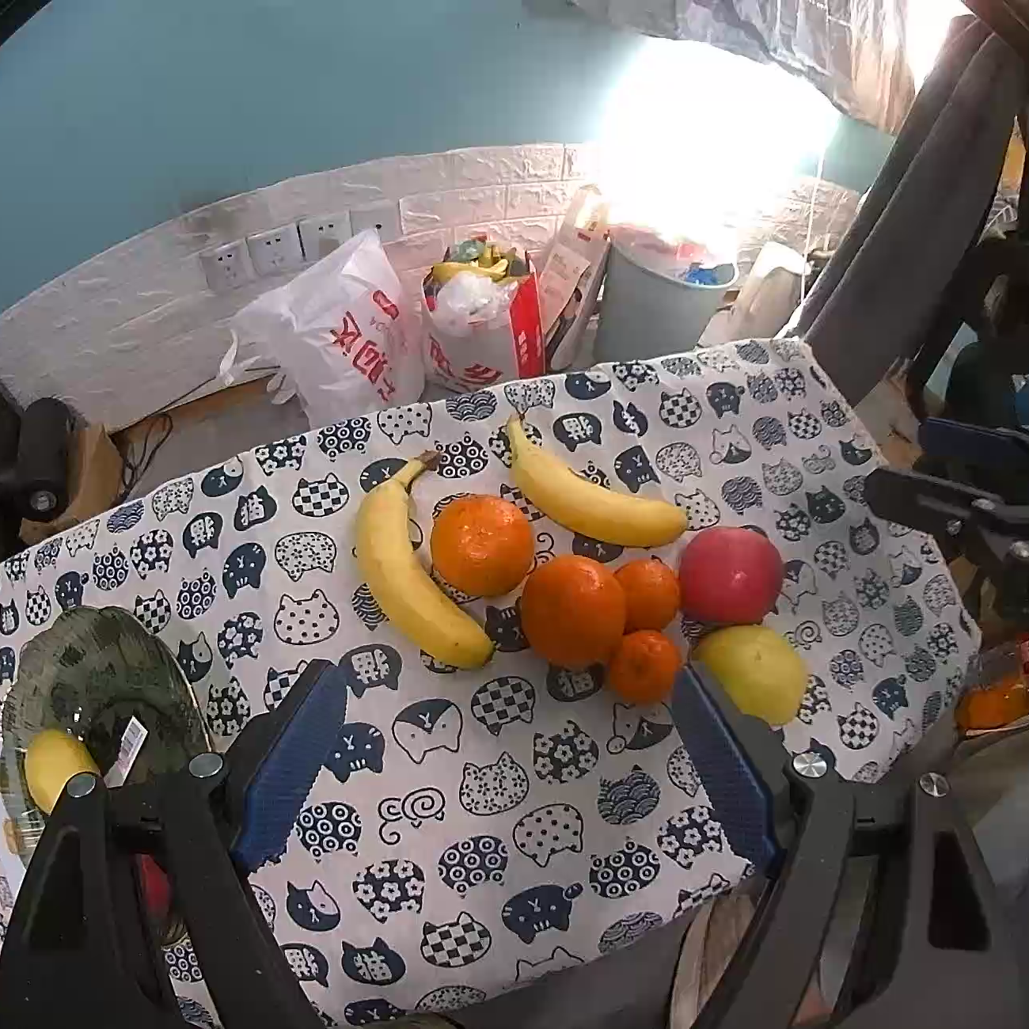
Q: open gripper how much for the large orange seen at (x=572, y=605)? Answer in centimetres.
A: About 6.3 centimetres.
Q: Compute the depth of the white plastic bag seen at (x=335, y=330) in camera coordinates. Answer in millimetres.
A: About 639 millimetres.
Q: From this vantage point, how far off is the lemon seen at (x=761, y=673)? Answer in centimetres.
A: About 24.9 centimetres.
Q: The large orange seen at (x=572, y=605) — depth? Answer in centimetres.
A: About 26.8 centimetres.
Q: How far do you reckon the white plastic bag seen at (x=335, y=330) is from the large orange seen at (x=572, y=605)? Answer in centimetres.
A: About 58.0 centimetres.
